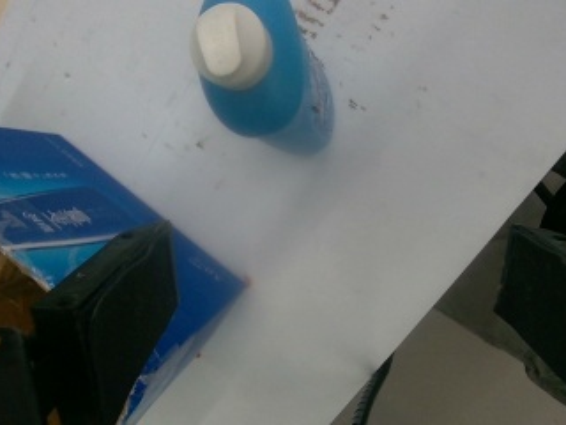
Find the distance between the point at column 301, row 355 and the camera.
Approx. 365 mm
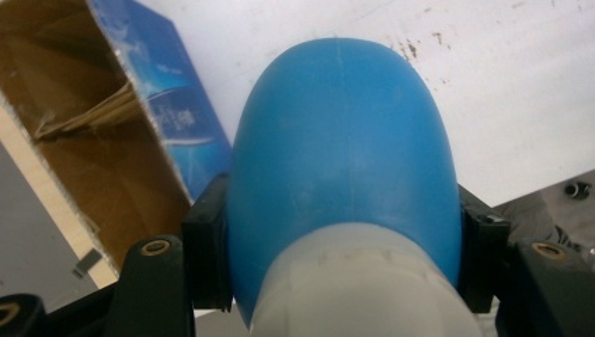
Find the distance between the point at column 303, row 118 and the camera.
Approx. 74 mm
